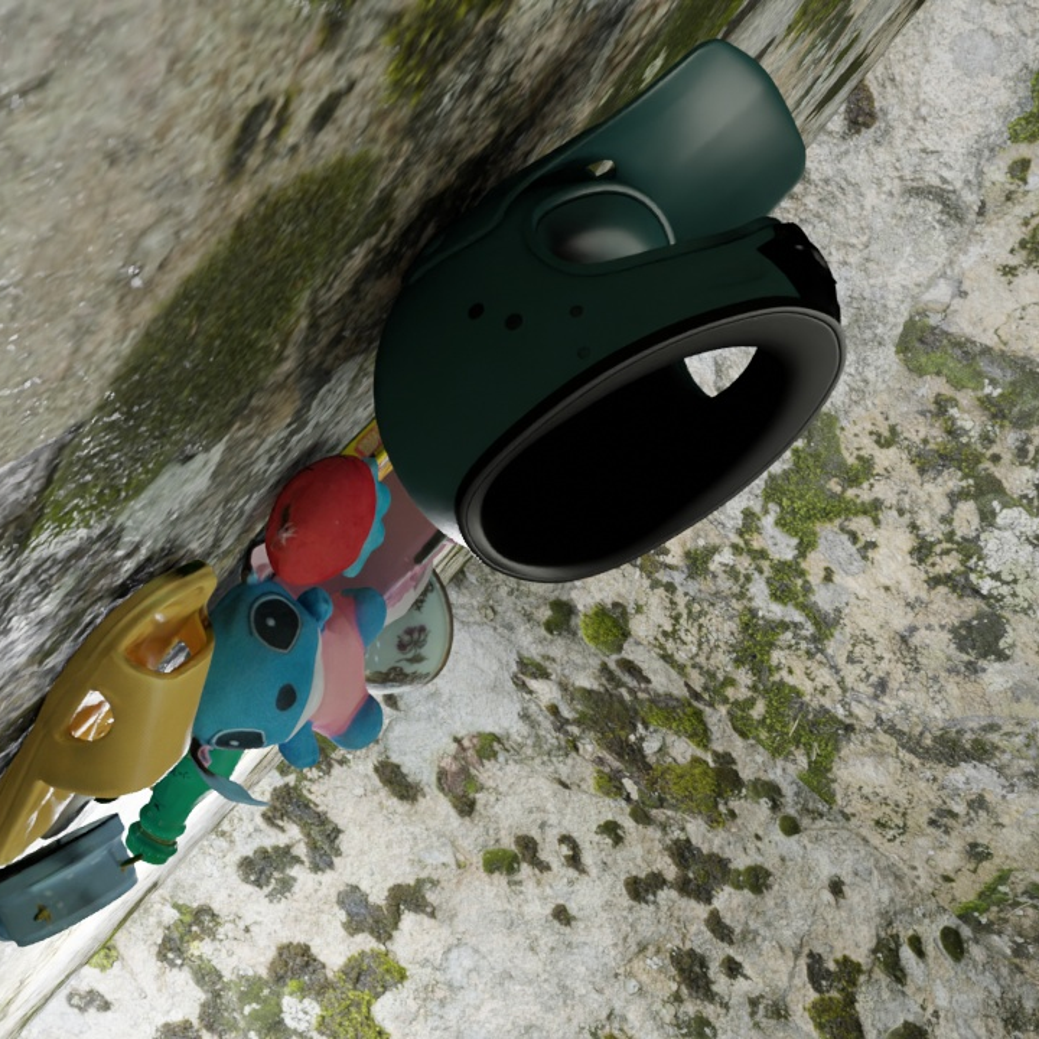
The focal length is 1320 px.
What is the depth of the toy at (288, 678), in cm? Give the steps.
Edge pixels: (257, 578), (257, 804)
Real span: about 16.8 cm
Apparent span = 804 - 578 = 226 px
Depth = focal length * real span / apparent span = 1320 * 16.8 / 226 = 98.1 cm
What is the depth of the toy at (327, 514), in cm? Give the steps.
Edge pixels: (327, 457), (327, 581)
Real span: about 8.4 cm
Apparent span = 581 - 457 = 124 px
Depth = focal length * real span / apparent span = 1320 * 8.4 / 124 = 89.4 cm
